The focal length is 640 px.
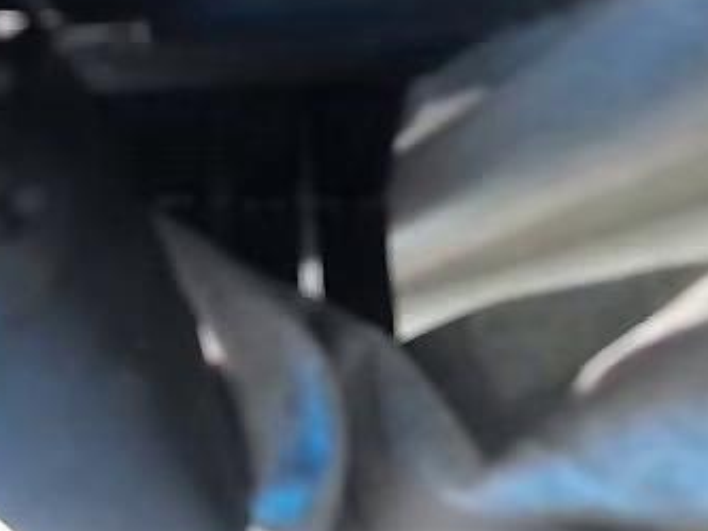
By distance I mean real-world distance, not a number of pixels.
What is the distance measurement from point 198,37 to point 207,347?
0.037 m

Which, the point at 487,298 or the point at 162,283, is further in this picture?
the point at 487,298

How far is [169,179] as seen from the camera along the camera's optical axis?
0.298 feet

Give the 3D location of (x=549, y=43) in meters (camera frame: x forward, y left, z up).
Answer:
(0.080, -0.023, 0.026)

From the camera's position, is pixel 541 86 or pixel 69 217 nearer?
pixel 69 217

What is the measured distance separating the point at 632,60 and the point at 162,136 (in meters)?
0.059

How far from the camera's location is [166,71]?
2.45 inches

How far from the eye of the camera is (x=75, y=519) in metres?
0.061

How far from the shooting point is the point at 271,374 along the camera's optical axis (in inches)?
3.05

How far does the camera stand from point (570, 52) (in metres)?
0.080

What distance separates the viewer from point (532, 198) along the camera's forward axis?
9.2 cm

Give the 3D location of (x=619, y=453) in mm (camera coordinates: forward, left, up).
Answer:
(79, -29, -21)

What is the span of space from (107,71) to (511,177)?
0.055 meters

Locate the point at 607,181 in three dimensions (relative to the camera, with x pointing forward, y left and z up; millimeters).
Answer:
(90, -32, 11)

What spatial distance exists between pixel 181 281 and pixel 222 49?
2.6 centimetres

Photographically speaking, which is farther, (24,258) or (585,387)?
(585,387)

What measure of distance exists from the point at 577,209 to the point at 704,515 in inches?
1.51

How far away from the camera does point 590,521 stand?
0.271 feet

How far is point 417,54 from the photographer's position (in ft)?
0.210

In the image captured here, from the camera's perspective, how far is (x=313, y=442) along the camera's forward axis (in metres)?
0.081

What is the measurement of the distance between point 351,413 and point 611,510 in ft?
0.101
